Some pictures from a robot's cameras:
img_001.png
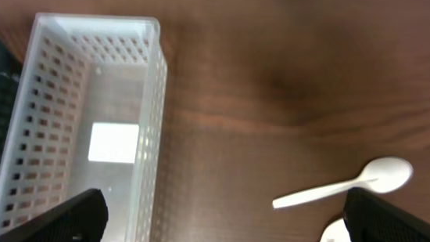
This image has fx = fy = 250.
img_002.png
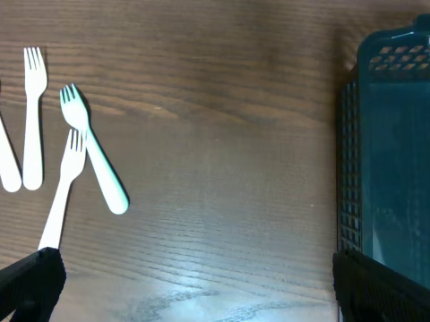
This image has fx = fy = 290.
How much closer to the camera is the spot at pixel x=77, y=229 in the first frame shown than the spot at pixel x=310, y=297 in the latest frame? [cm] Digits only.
22.4
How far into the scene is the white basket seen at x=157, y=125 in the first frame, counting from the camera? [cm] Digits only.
28.5
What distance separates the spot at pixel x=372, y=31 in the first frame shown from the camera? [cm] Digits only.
32.9
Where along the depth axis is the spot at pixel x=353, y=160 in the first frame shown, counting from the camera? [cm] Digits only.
29.9
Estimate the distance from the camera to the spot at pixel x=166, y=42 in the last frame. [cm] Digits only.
32.6
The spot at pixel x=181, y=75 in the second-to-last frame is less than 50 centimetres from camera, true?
Yes
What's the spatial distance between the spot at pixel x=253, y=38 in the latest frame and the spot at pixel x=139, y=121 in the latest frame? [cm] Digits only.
15.5
